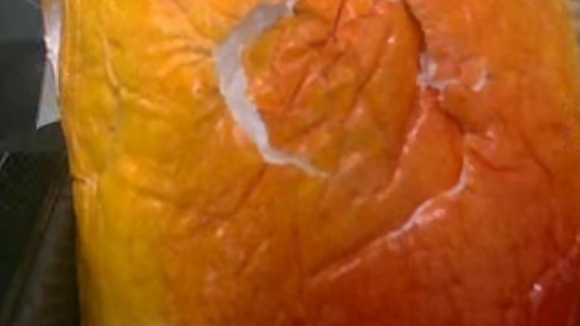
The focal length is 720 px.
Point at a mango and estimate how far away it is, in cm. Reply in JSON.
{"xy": [314, 101], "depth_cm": 5.8}
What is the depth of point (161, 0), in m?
0.061
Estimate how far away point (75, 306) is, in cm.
7.1
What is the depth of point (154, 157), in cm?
6.0
